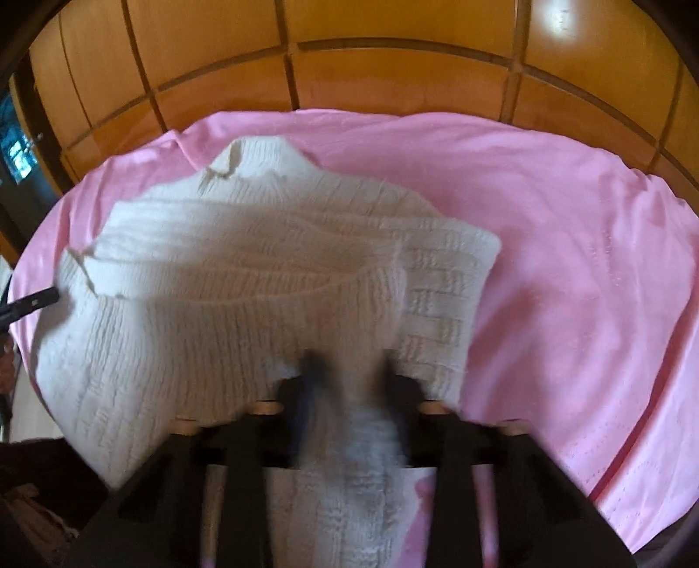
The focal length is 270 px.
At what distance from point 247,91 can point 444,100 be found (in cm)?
38.2

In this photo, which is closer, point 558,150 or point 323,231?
point 323,231

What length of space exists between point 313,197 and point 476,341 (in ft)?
0.61

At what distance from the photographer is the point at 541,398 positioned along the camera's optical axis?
0.528ft

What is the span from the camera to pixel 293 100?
0.42 metres

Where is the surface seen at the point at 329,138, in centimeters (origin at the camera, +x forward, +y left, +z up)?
(34.5, 3.1, 22.5)

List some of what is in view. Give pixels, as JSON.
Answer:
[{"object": "white knit sweater", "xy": [244, 279]}]

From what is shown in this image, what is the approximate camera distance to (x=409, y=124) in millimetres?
342

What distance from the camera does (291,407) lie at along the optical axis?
84 millimetres

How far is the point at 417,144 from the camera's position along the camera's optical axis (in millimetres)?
314

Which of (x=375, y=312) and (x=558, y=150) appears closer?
(x=375, y=312)

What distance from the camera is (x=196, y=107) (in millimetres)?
444

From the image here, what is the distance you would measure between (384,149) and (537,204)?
20.2cm

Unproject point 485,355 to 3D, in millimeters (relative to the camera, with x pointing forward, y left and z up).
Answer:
(183, -100, -45)

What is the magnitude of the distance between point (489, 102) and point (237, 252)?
463 millimetres

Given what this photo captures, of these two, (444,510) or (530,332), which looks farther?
(530,332)

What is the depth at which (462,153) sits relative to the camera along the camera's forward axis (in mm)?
296

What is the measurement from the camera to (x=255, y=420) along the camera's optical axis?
0.250 ft
